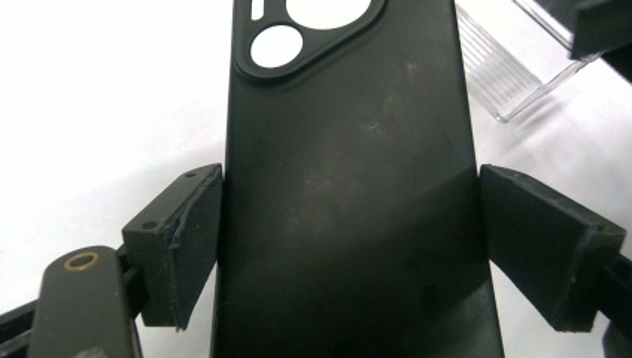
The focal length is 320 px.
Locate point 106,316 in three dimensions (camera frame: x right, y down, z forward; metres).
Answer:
(-0.033, 0.021, 0.050)

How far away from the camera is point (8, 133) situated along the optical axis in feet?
0.52

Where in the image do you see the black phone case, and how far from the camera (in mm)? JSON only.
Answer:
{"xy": [346, 194], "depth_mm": 94}

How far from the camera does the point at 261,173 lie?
0.10 meters

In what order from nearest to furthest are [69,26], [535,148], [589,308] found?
[589,308] → [69,26] → [535,148]

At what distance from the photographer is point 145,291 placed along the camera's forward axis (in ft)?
0.22

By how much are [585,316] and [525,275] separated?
0.01m

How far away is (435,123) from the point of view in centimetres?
9.6

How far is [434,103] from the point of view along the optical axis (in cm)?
9.7

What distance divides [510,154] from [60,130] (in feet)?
1.00

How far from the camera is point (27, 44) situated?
184 millimetres

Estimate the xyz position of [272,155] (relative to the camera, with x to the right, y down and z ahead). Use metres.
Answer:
(-0.013, -0.007, 0.098)

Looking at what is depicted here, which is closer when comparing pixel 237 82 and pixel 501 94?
pixel 237 82

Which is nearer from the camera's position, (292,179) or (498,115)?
(292,179)

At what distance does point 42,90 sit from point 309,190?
6.89 inches

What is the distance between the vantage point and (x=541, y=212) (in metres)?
0.07

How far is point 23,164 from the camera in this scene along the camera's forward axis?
0.15 meters

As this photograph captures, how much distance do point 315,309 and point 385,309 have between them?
19mm
